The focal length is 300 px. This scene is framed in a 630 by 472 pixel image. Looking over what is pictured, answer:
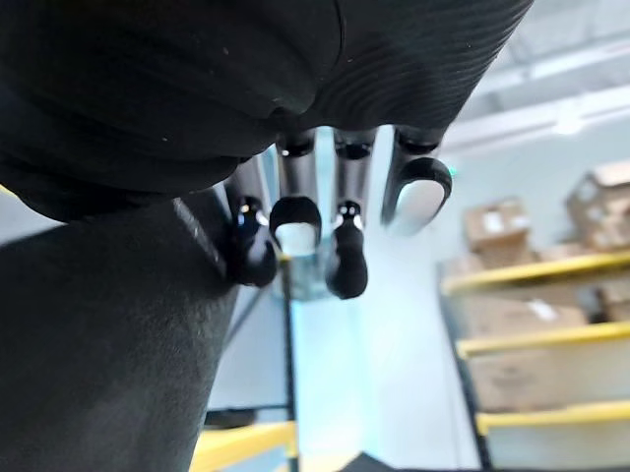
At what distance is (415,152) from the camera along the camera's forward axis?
0.334 feet

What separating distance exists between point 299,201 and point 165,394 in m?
0.082

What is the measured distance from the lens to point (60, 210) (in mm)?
69

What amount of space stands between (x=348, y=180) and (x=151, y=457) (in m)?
0.113

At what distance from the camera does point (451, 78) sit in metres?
0.066

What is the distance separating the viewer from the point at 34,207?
2.72 inches

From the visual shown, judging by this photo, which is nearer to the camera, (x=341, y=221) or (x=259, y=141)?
(x=259, y=141)

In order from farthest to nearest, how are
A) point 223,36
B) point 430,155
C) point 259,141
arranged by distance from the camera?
point 430,155 → point 259,141 → point 223,36

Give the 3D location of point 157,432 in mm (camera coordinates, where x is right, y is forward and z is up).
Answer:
(-33, 65, -41)

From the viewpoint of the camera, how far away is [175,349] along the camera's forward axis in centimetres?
6.8

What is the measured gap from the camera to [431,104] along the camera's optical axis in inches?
2.89

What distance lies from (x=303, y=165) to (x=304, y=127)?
0.032m

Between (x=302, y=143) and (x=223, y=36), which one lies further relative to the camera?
(x=302, y=143)

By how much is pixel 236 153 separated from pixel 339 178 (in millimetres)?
75

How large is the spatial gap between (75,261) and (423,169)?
0.322ft

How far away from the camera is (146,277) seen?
0.061m

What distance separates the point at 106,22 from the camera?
3.8cm

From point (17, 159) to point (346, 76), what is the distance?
70mm

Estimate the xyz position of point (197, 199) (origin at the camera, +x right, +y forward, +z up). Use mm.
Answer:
(-35, 94, 15)

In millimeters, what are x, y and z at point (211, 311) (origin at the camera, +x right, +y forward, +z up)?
(-26, 82, -18)

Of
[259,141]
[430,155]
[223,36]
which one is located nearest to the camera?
[223,36]

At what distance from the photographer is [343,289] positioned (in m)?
0.128

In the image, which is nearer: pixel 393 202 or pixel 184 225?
pixel 184 225
